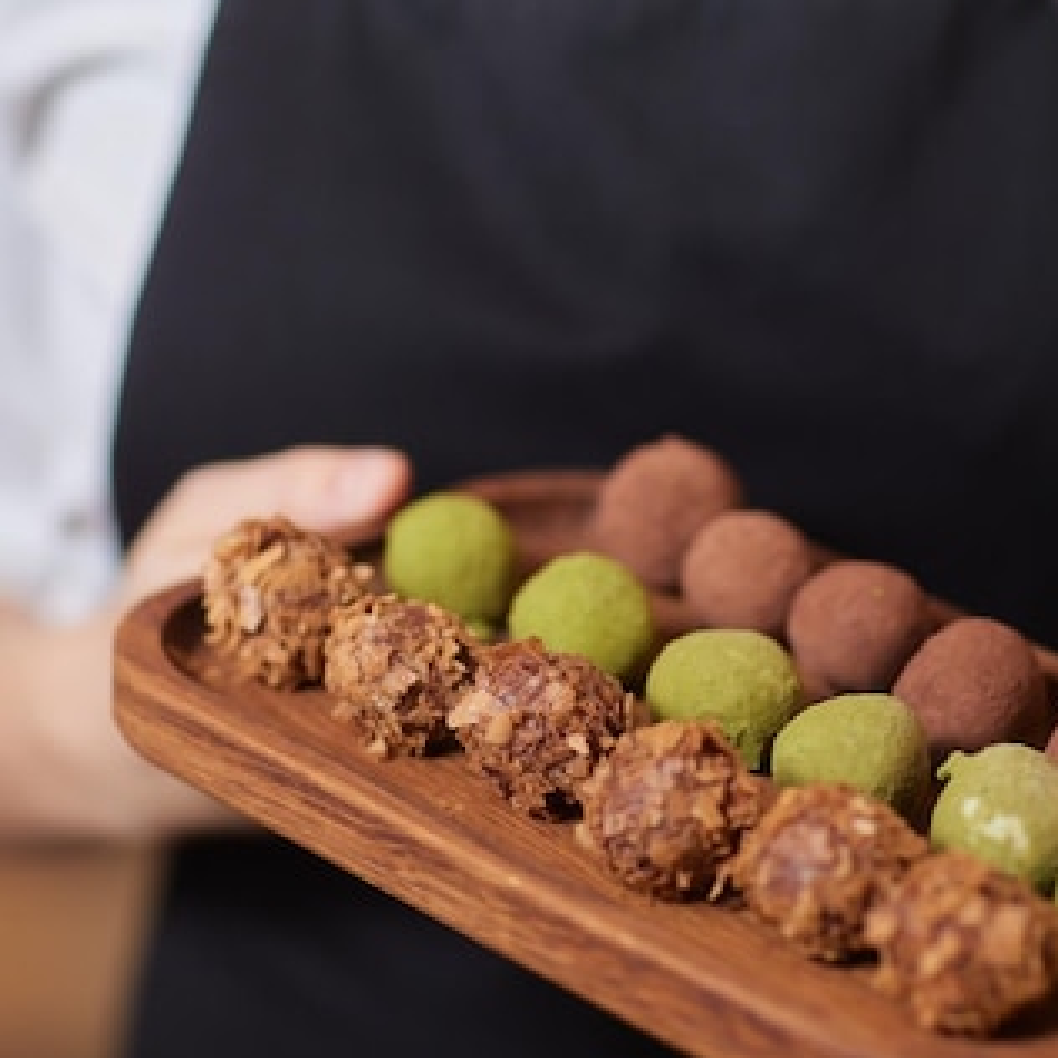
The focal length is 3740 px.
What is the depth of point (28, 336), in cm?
96.7
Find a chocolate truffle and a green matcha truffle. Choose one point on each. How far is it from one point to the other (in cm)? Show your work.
Chocolate truffle: at (821, 865), depth ≈ 63.6 cm
Green matcha truffle: at (858, 751), depth ≈ 67.0 cm
Difference across the image ≈ 1.9 cm
Depth difference = 67.0 - 63.6 = 3.4 cm
Total distance = sqrt(difference across the image^2 + depth difference^2) = sqrt(1.9^2 + 3.4^2) = 3.9 cm
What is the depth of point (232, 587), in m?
0.74
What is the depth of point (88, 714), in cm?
91.1
